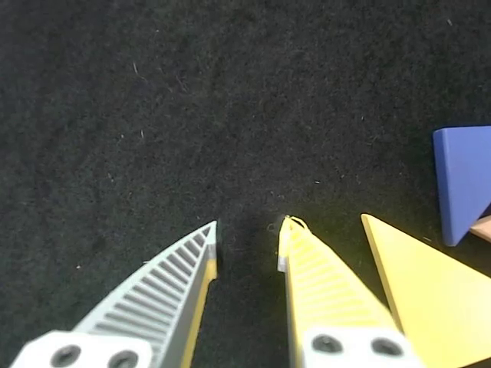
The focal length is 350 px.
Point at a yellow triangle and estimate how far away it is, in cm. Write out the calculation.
Pixel: (430, 291)
Edge pixels: (387, 299), (475, 270)
Size in pixels = √((475 − 387)² + (299 − 270)²) = 93 px
True size ≈ 3.7 cm
Distance from the camera = focal length × true size ÷ size in pixels = 350 × 3.7 ÷ 93 = 13.9 cm
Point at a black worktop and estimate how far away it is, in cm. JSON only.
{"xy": [154, 115], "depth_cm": 14.4}
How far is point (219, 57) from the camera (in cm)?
14.6
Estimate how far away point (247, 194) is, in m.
0.145
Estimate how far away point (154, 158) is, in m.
0.144
